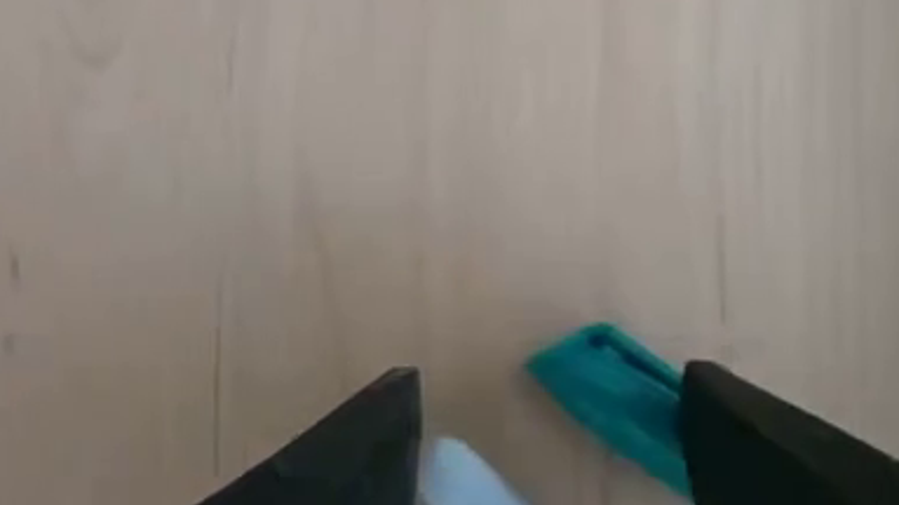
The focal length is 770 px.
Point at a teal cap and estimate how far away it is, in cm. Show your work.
Position in the image: (613, 395)
Edges: (599, 439), (656, 356)
Size in the image = sqrt((656 - 599)^2 + (439 - 356)^2) = 101 px
Physical size ≈ 1.4 cm
Distance from the camera = focal length * physical size / size in the image = 770 * 1.4 / 101 = 10.7 cm
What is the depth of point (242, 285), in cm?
10.4
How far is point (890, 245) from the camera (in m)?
0.122
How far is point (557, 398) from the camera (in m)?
0.110
